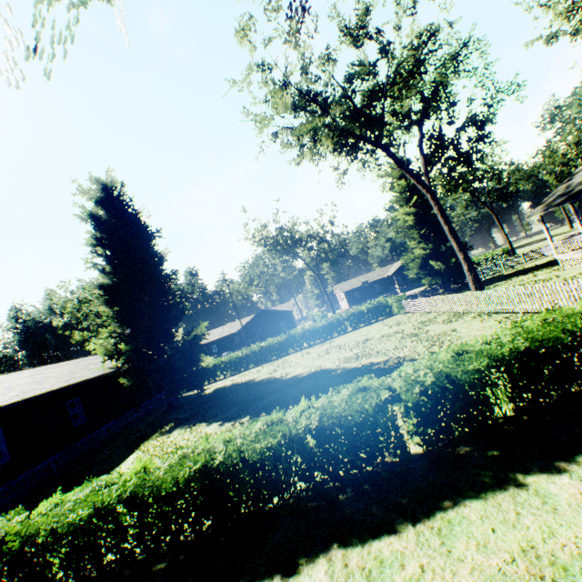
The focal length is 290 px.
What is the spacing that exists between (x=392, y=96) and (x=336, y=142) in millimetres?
5967

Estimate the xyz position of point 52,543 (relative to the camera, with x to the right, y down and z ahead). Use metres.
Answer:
(-4.68, 4.95, 5.71)

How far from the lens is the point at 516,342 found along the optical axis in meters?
6.04

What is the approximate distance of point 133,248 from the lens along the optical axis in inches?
925

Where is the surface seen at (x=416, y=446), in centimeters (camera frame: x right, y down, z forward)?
(290, 357, 670)

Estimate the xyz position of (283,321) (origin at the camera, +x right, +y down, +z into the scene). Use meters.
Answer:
(-1.63, 6.41, 61.22)

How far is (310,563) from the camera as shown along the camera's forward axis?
15.3 feet

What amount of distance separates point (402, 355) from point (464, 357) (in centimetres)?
885

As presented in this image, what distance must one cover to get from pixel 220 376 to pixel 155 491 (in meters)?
27.4

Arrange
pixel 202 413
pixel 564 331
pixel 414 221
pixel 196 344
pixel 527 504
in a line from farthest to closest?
pixel 414 221 → pixel 196 344 → pixel 202 413 → pixel 564 331 → pixel 527 504

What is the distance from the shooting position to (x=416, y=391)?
5.88 m

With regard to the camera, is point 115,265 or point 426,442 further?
point 115,265

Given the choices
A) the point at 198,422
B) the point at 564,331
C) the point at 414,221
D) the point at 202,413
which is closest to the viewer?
the point at 564,331

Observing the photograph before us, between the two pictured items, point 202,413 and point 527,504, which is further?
point 202,413

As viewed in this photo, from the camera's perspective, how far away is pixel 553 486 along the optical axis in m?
4.44

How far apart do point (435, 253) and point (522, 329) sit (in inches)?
1050

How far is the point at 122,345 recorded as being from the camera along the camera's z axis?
21.8 m

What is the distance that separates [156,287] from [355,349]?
15875 mm

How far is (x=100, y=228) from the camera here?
2259 centimetres

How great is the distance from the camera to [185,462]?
596 cm

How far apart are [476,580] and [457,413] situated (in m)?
2.88

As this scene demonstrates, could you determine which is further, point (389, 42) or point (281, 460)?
point (389, 42)

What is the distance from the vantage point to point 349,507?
5547mm
